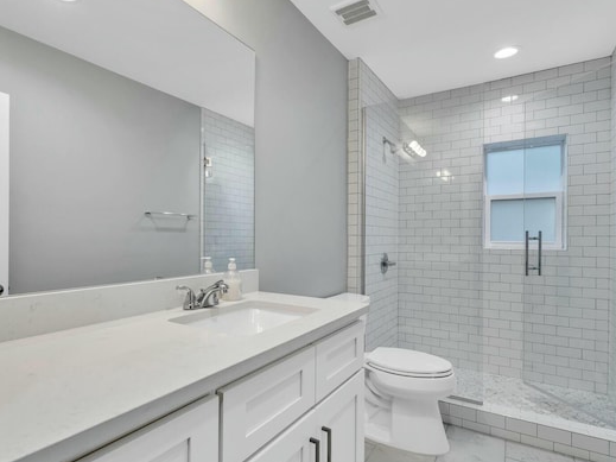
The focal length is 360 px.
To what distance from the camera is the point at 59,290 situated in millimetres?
1001

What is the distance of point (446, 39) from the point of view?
242 centimetres

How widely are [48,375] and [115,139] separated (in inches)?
29.9

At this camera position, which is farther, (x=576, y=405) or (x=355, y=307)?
(x=576, y=405)

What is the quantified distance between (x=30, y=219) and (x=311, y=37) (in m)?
1.89

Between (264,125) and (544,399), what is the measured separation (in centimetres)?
252

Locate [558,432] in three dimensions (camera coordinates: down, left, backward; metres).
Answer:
(1.11, -1.37, -1.99)

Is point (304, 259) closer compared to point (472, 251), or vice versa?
point (304, 259)

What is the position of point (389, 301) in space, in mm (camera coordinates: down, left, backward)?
(593, -690, -3063)

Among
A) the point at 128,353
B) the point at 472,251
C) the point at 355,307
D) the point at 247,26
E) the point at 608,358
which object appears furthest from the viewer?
the point at 472,251

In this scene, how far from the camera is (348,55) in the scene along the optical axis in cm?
261

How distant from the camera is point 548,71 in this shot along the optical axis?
2876 millimetres

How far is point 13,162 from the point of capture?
93 cm

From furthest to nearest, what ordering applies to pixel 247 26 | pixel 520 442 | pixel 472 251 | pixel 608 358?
1. pixel 472 251
2. pixel 608 358
3. pixel 520 442
4. pixel 247 26

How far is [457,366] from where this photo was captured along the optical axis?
3014mm

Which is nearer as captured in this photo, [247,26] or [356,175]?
[247,26]

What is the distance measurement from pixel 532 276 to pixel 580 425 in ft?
3.25

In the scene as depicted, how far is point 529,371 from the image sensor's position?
8.90 feet

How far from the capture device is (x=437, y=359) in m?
2.14

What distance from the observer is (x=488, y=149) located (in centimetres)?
308

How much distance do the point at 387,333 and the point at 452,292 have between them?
660 mm

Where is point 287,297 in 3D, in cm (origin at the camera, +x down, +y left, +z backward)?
(28, 9, -151)

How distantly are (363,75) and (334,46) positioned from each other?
13.9 inches
